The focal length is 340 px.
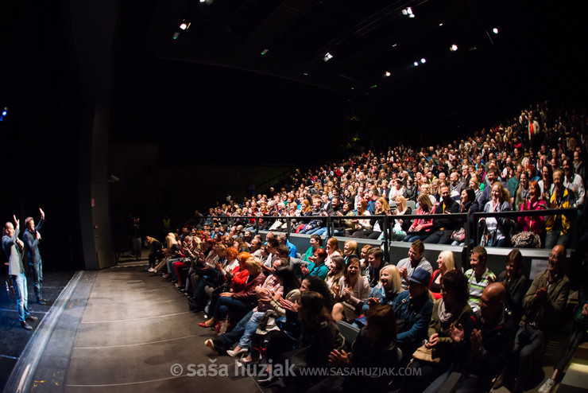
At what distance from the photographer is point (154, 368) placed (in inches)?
155

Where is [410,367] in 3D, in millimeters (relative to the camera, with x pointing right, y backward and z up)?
(904, -2648, -1323)

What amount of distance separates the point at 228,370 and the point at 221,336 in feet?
1.92

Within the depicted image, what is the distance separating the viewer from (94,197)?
10516 millimetres

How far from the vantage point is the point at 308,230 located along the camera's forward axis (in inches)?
295

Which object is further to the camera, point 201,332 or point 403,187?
point 403,187

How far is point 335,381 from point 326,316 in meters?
0.52

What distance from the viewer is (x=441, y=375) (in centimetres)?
245

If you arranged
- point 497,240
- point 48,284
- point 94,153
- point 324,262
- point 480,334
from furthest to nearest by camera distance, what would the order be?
point 94,153 > point 48,284 > point 324,262 > point 497,240 > point 480,334

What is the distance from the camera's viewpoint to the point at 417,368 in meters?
2.60

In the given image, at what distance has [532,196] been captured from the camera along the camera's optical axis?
4.09 meters

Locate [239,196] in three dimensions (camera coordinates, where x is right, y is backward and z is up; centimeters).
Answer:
(-334, -2094, 2)

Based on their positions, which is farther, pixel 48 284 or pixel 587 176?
pixel 48 284

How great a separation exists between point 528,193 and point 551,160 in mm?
3172

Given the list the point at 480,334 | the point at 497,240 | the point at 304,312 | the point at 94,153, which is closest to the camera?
the point at 480,334

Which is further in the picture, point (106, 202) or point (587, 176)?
point (106, 202)

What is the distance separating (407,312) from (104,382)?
325cm

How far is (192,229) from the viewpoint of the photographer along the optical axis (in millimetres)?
11719

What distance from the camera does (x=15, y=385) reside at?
359cm

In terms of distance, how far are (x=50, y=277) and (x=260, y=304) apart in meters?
7.62

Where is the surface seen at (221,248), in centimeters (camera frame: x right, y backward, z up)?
(-138, -648, -99)

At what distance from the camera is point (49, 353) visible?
172 inches

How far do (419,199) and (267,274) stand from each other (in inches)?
101
